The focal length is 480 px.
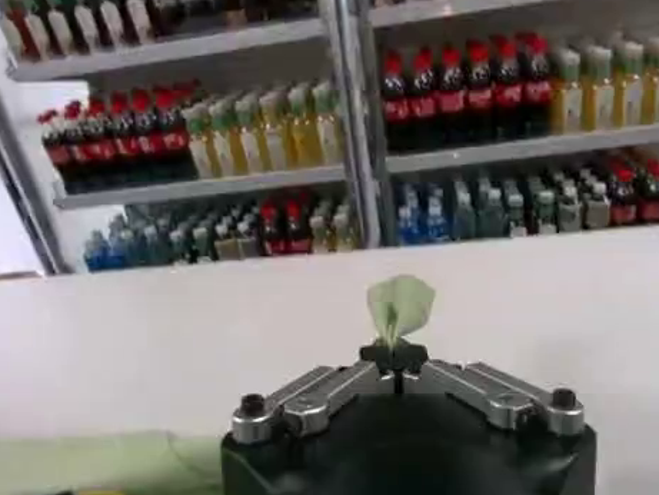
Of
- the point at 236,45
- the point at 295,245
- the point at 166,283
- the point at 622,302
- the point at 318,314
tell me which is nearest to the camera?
the point at 622,302

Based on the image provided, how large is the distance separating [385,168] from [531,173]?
0.478m

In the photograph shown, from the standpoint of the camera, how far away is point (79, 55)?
1.340 metres

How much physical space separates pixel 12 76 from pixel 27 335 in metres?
1.140

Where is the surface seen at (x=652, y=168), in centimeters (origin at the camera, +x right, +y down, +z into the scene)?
(84.6, -20.9, 115.2)

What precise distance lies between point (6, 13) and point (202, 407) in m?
1.414

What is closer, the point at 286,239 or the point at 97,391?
the point at 97,391

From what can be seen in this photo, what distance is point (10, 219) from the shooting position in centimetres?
232.7

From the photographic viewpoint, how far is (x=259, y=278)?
559 mm

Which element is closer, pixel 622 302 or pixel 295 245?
pixel 622 302

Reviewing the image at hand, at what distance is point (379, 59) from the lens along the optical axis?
3.859 feet

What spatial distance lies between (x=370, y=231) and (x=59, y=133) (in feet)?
3.005

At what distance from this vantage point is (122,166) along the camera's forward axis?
142.0cm

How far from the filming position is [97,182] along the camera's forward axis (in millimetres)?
1448

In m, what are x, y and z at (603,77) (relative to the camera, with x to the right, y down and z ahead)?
(0.659, -0.408, 1.070)

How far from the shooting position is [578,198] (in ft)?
3.955

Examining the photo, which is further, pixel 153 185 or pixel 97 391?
pixel 153 185

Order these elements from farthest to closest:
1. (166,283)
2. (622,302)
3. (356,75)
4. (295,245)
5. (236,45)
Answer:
(295,245) → (236,45) → (356,75) → (166,283) → (622,302)

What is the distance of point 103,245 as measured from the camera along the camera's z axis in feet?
5.048

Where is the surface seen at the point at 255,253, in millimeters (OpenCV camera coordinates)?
(-214, 19, 1424)

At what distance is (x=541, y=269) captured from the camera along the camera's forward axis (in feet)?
1.504

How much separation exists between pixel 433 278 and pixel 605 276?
0.543 feet

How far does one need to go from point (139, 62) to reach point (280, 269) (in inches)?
37.94
